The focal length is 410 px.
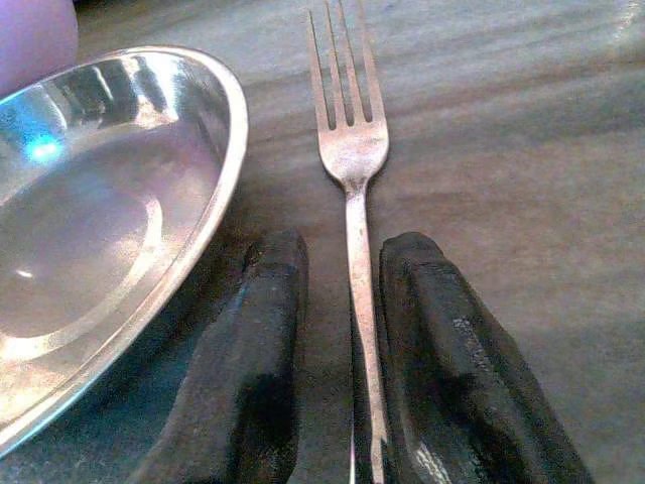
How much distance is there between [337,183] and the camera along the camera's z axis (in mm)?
125

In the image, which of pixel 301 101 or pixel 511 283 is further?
pixel 301 101

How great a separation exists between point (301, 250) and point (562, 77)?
102mm

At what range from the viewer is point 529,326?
3.41 inches

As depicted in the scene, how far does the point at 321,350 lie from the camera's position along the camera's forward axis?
9.4cm

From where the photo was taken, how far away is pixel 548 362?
0.267 feet

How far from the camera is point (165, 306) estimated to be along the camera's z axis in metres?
0.071

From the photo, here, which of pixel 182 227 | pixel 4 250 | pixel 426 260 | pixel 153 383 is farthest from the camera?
pixel 4 250

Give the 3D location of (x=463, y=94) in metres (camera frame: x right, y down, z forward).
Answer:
(0.047, -0.048, 0.136)

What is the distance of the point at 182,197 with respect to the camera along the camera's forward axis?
0.135 metres

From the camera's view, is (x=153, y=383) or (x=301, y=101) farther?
(x=301, y=101)

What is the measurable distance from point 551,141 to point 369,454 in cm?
9.6

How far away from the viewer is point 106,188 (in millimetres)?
152

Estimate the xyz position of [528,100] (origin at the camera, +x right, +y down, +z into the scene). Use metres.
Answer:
(0.064, -0.043, 0.127)

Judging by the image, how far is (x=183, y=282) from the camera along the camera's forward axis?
0.073 metres

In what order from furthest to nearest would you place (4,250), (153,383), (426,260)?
(4,250) → (153,383) → (426,260)

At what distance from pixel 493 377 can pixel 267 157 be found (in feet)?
0.349

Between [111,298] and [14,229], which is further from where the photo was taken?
[14,229]

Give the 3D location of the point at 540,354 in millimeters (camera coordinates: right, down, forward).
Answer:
(44, 24, 83)

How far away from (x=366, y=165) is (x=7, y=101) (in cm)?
14.4

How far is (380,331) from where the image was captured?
0.314 ft

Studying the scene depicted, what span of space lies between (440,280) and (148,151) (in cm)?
12.6

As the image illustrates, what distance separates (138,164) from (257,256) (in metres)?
0.086
